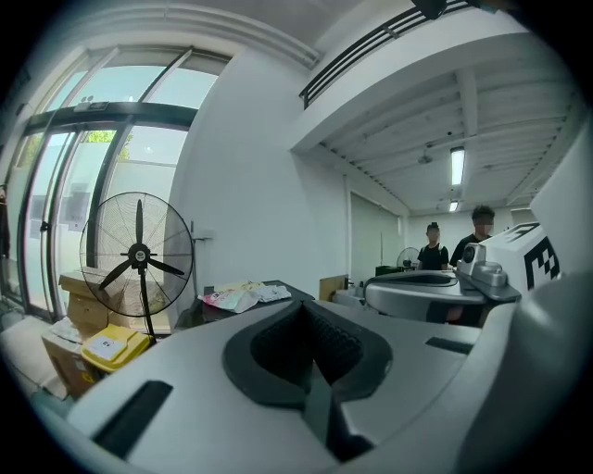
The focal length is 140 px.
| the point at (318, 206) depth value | 182 centimeters |
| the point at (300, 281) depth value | 159 centimeters |
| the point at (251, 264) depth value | 127 centimeters |
